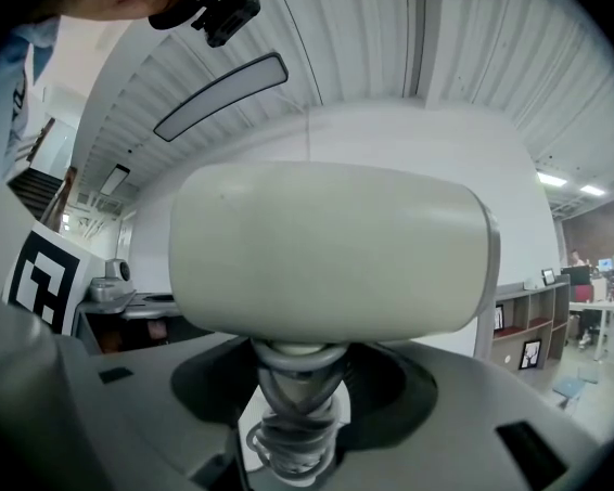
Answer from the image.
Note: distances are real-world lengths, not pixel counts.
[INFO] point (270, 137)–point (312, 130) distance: 38.3 cm
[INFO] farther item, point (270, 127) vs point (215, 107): point (270, 127)
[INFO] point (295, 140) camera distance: 116.8 cm
